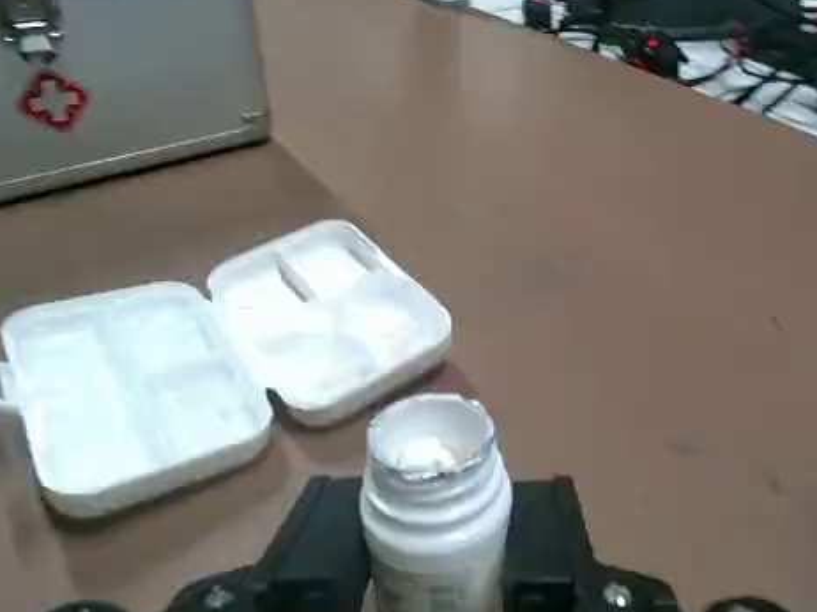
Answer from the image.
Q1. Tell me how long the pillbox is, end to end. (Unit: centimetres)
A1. 15.2 cm

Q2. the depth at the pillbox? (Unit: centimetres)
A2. 26.9 cm

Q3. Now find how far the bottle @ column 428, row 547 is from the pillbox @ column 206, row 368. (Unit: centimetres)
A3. 18.3 cm

